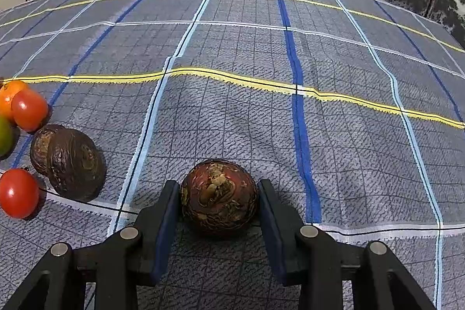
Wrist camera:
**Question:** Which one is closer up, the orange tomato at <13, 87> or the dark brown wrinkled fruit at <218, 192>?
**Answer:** The dark brown wrinkled fruit

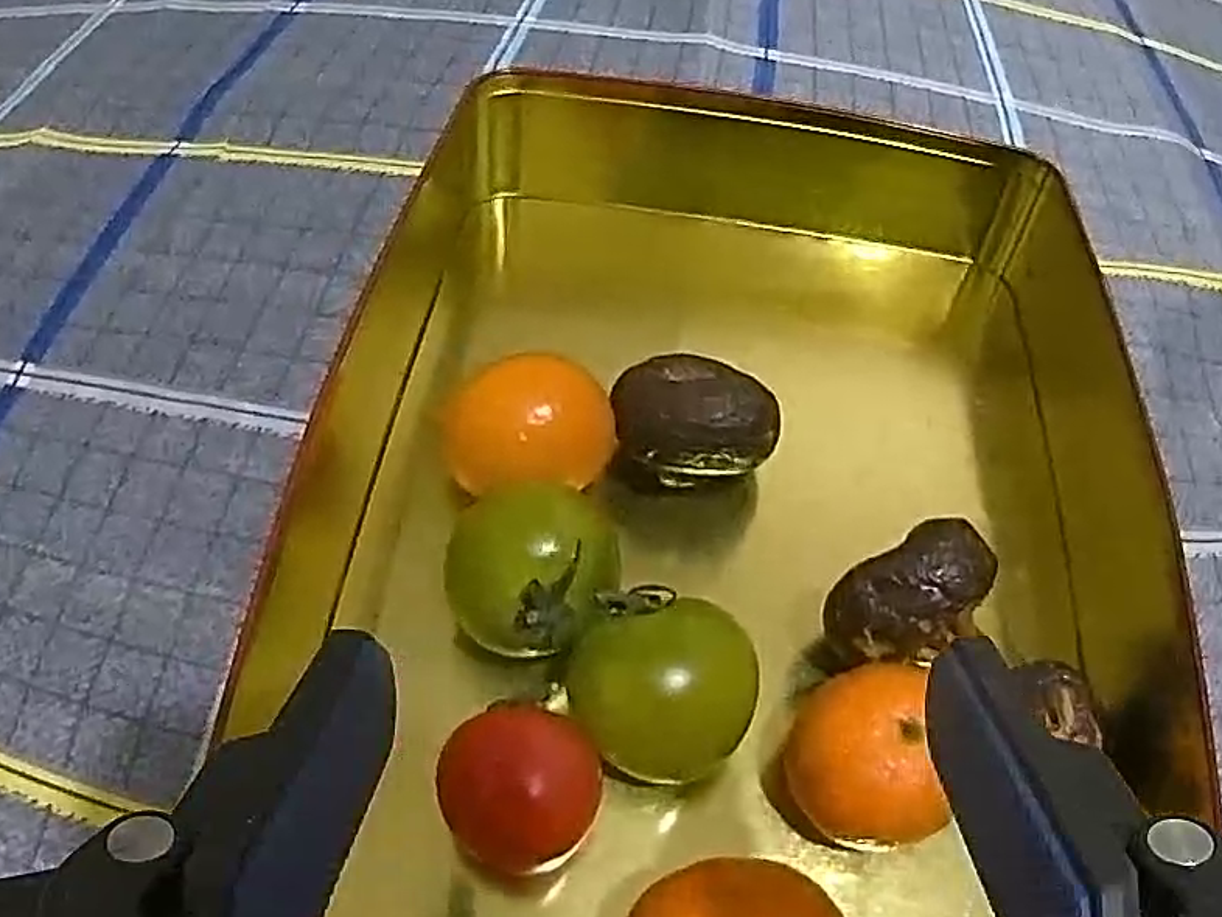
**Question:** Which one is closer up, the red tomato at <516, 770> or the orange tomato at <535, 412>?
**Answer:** The red tomato

